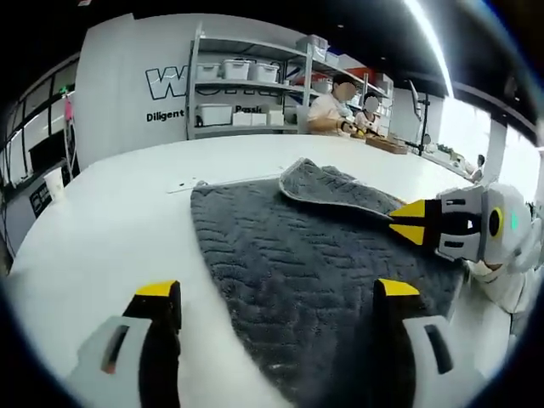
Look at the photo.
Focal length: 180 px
(1) how far is the grey towel at pixel <314, 255> from pixel <137, 237> in real life
Solution: 0.213m
(2) How far does pixel <264, 354> lie from the point of view of this shot?
Solution: 0.089m
(3) Quick one: the grey towel at pixel <314, 255> or pixel <277, 52>, which is farther out from the camera?
Solution: pixel <277, 52>
(4) Which is farther out, pixel <418, 154> or pixel <223, 59>?
Solution: pixel <223, 59>
(5) How far away from the viewer does pixel <137, 237> sit?
Solution: 0.175m
(6) Does pixel <418, 264> sit beyond the 0.1m mark from the camera?
Solution: yes
